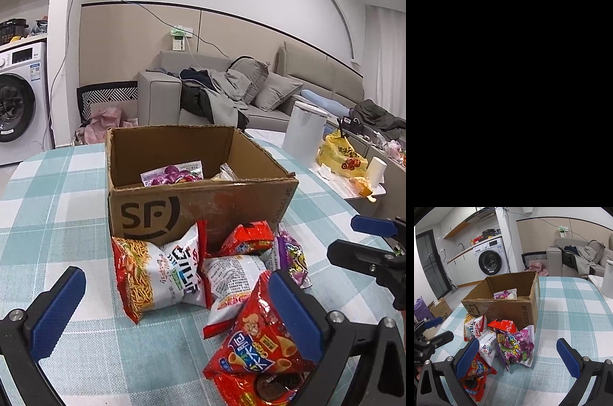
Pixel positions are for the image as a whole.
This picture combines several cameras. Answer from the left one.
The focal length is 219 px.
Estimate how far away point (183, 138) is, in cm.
32.9
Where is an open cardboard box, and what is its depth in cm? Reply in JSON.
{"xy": [203, 203], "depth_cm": 21.3}
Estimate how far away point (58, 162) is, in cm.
44.9
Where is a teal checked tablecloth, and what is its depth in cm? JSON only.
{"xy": [40, 214], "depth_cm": 30.8}
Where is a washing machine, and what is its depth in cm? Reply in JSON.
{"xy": [10, 104], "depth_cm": 112.7}
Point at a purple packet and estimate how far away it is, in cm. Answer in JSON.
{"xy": [174, 173], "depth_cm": 28.6}
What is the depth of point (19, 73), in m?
0.972
